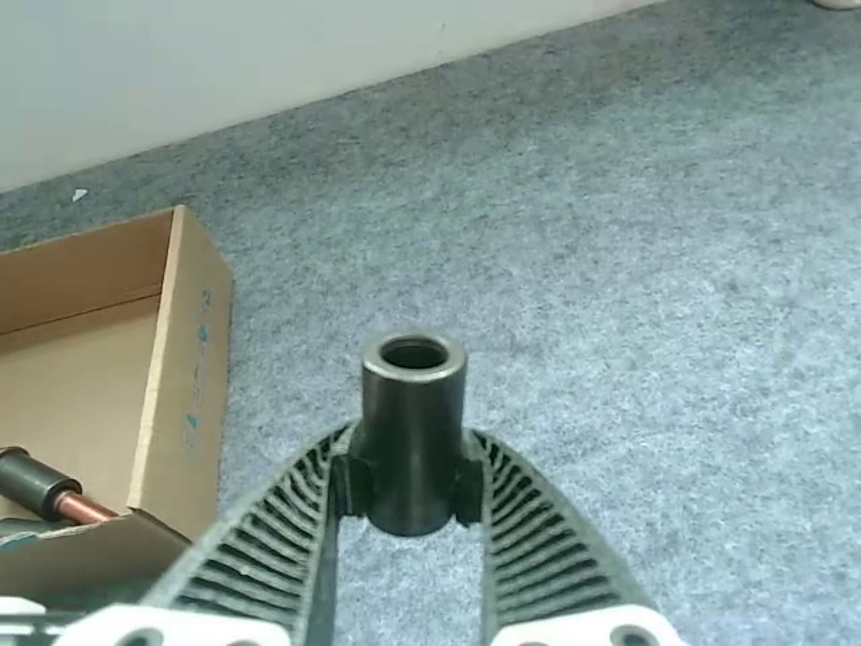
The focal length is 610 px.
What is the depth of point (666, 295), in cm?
26.7
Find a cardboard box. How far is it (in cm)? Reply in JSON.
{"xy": [115, 312], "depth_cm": 32.1}
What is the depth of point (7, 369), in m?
0.31
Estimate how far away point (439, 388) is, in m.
0.10
